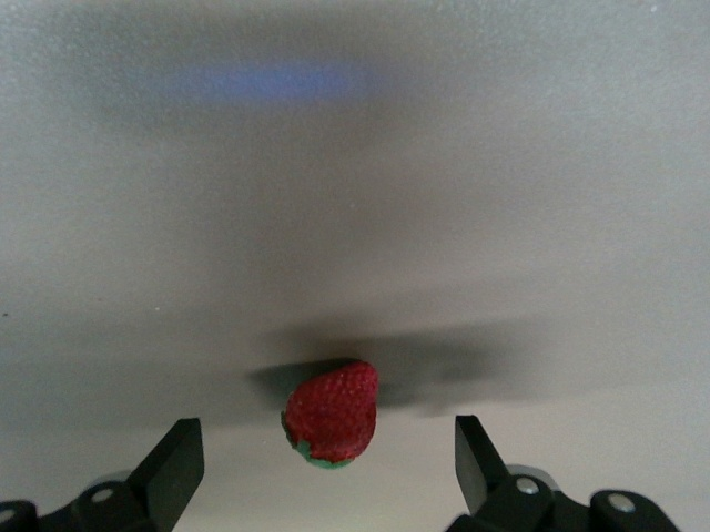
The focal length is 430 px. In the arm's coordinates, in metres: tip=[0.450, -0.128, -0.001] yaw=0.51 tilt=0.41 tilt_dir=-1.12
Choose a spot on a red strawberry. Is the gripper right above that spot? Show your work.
Red strawberry: at (328, 416)
Going straight down, the gripper lands at: (329, 423)
Error right in the picture ≈ 0.002 m
Error up in the picture ≈ 0.017 m
Picture right, in the arm's axes = (cos(yaw), sin(yaw)) = (cos(0.51), sin(0.51)) = (0.873, 0.488)
Picture up, in the arm's axes = (-sin(yaw), cos(yaw)) = (-0.488, 0.873)
Move = error right × picture right + error up × picture up = 0.002 × (0.873, 0.488) + 0.017 × (-0.488, 0.873) = (-0.007, 0.016) m
Goal = tip + move = (0.450, -0.128) + (-0.007, 0.016) = (0.443, -0.112) m
Length of the move = √((-0.007)² + 0.016²) = 0.017 m
Lined up (within 0.02 m)? 0.017 < 0.02, so yes
